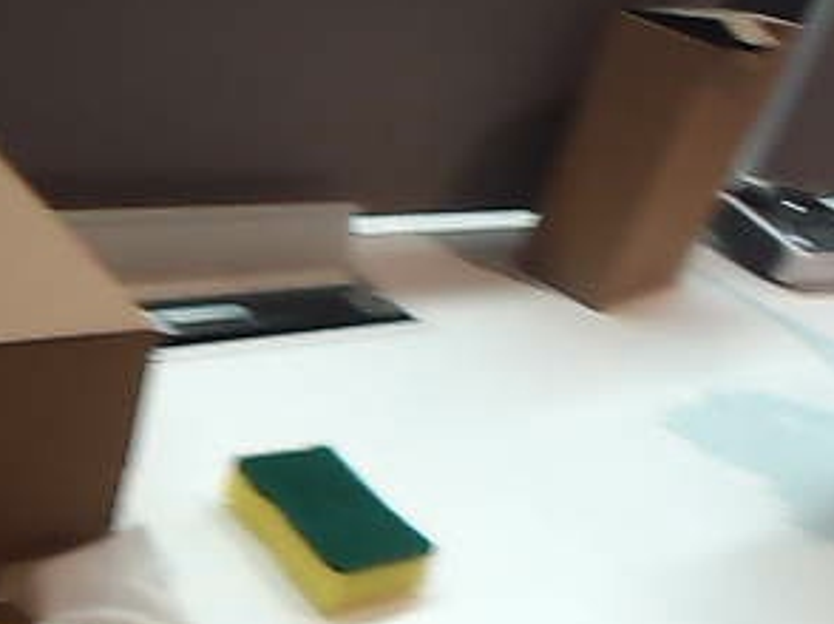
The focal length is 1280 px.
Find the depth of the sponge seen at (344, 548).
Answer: roughly 65.8 centimetres
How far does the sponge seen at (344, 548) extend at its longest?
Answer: roughly 10.9 centimetres
